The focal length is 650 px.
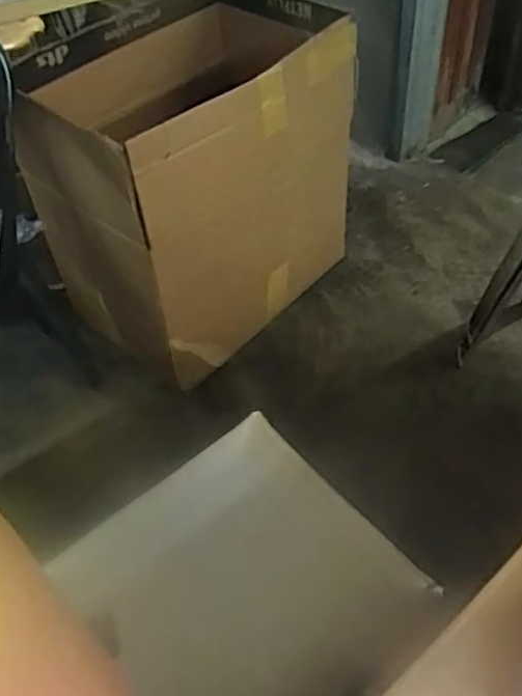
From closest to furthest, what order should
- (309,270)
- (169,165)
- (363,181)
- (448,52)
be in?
1. (169,165)
2. (309,270)
3. (363,181)
4. (448,52)

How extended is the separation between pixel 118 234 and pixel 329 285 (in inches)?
27.60

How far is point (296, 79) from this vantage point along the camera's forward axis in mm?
1204

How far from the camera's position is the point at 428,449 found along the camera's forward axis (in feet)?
4.658

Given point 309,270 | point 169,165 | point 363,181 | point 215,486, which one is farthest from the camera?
point 363,181

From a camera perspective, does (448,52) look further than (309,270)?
Yes

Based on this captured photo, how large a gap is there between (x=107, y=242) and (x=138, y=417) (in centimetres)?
48.9

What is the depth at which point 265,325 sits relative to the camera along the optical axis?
5.235 ft

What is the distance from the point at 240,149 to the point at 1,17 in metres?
0.565

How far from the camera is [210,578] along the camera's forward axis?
26.54 inches

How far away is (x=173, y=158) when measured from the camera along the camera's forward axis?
1096 mm

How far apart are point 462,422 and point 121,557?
94.5cm

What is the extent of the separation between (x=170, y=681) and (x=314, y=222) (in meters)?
1.092

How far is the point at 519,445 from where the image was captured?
138.5 cm

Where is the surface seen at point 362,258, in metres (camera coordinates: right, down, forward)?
(0.286, -0.253, 1.806)

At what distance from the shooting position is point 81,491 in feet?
5.043

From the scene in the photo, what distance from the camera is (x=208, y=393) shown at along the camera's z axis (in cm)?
155.3

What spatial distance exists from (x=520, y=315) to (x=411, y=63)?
0.836 m

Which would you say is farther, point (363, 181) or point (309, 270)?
point (363, 181)

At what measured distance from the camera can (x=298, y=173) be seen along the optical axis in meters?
1.356

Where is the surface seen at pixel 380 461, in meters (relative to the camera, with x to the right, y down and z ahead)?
(0.259, 0.241, 1.433)

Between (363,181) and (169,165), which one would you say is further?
(363,181)

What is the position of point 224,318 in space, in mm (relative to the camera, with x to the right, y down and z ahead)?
(-82, -69, 1484)
